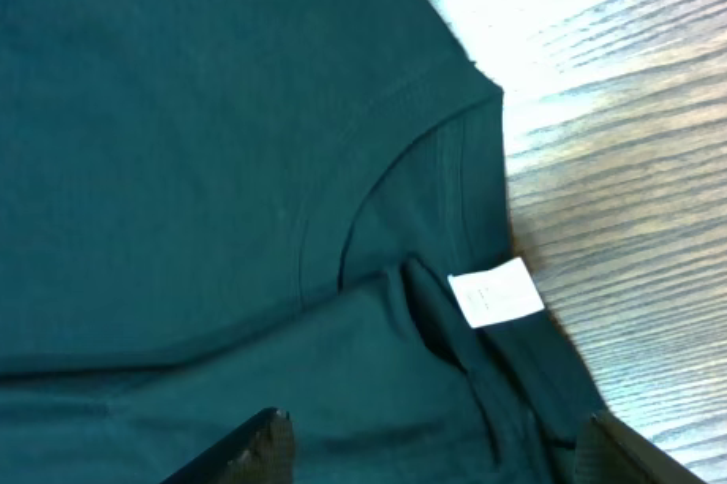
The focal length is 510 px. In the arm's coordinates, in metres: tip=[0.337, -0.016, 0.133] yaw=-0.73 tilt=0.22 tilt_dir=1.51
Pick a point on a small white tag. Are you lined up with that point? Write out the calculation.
Small white tag: pixel (495, 293)
Where the gripper would land: (477, 249)
Error right in the image ≈ 0.009 m
Error up in the image ≈ -0.020 m
Image right, in the arm's axes = (cos(yaw), sin(yaw)) = (cos(-0.73), sin(-0.73)) = (0.745, -0.667)
Image up, in the arm's axes = (-sin(yaw), cos(yaw)) = (0.667, 0.745)
Move = error right × image right + error up × image up = 0.009 × (0.745, -0.667) + (-0.020) × (0.667, 0.745) = (-0.007, -0.021) m
Target = tip + move = (0.337, -0.016) + (-0.007, -0.021) = (0.330, -0.037) m
Distance to move = √((-0.007)² + (-0.021)²) = 0.022 m
Lined up (within 0.02 m)? 0.022 ≥ 0.02, so no
